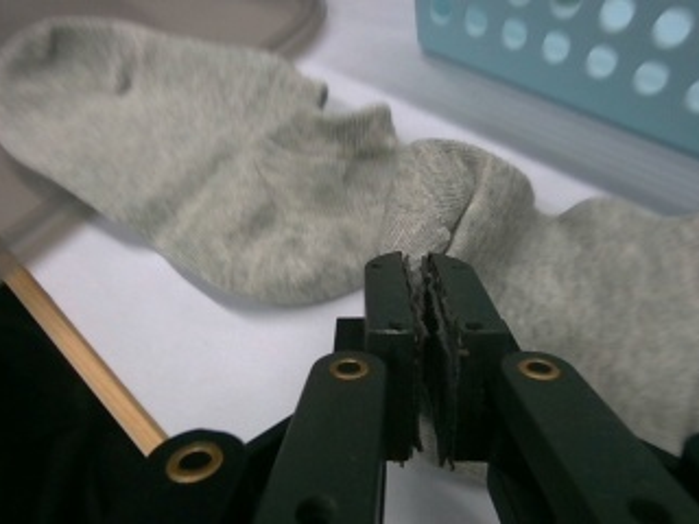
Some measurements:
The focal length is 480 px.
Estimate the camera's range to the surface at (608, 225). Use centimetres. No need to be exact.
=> About 11 centimetres.
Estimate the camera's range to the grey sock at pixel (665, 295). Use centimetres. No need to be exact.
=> About 10 centimetres.
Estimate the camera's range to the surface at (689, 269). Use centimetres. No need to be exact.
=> About 10 centimetres.
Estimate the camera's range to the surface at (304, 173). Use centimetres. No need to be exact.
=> About 15 centimetres.
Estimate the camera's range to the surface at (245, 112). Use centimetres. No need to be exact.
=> About 17 centimetres.
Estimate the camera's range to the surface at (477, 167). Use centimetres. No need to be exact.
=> About 11 centimetres.
